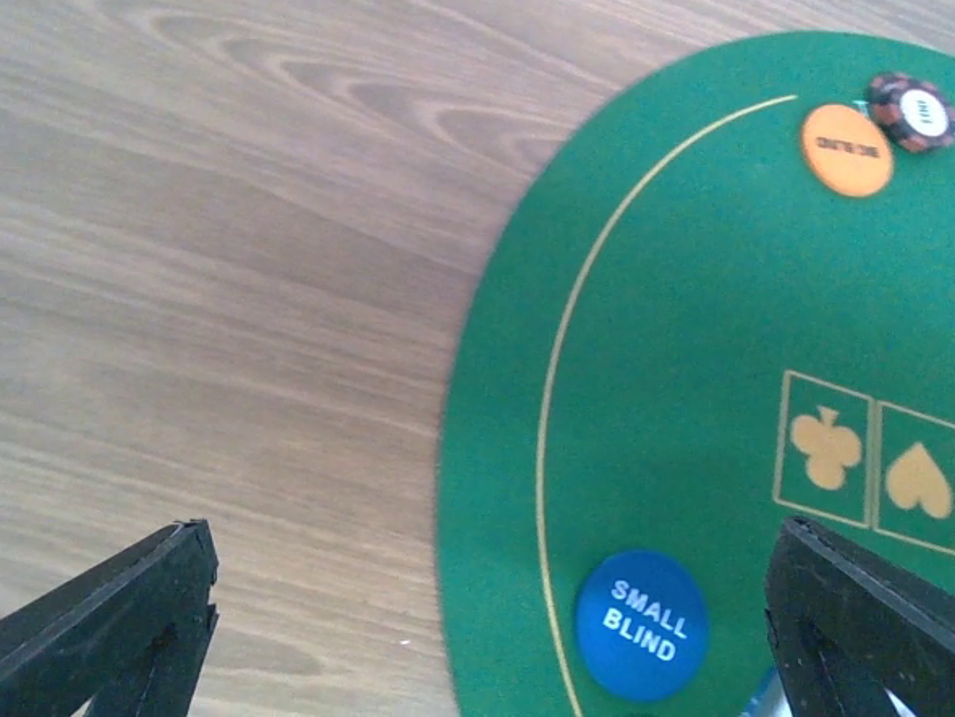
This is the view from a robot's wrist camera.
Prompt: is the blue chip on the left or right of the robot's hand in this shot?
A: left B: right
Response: B

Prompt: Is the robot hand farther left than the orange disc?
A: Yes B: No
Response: A

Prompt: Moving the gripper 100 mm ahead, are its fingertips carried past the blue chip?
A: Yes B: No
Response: A

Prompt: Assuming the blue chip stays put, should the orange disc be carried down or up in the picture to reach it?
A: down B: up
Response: A

